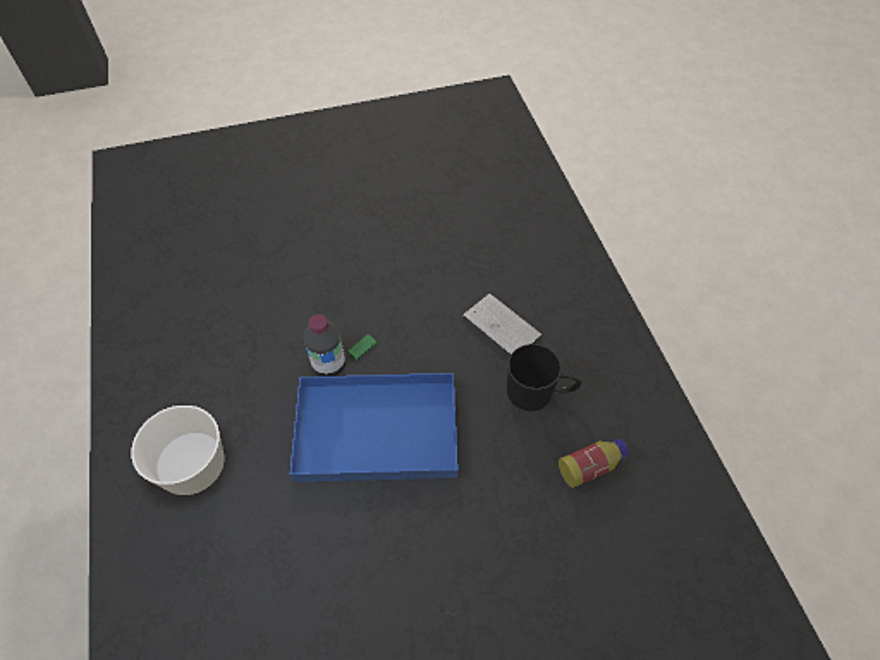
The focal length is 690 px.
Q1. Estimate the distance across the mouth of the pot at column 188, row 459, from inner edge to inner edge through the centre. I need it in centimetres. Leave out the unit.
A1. 12.6

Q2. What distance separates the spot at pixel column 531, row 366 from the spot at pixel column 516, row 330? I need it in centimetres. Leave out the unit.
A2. 8.2

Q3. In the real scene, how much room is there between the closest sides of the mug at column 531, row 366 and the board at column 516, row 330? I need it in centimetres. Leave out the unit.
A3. 2.4

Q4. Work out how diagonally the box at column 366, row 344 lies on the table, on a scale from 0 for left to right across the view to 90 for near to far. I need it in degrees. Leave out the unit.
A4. 47

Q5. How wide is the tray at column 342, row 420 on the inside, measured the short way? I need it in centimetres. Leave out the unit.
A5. 17.2

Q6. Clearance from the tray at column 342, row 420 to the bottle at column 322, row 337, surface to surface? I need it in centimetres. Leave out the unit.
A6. 1.6

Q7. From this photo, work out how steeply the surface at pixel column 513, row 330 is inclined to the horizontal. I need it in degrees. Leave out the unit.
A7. 0

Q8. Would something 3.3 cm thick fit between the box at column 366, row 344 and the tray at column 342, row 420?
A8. Yes

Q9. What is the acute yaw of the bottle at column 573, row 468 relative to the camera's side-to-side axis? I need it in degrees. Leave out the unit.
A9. 24

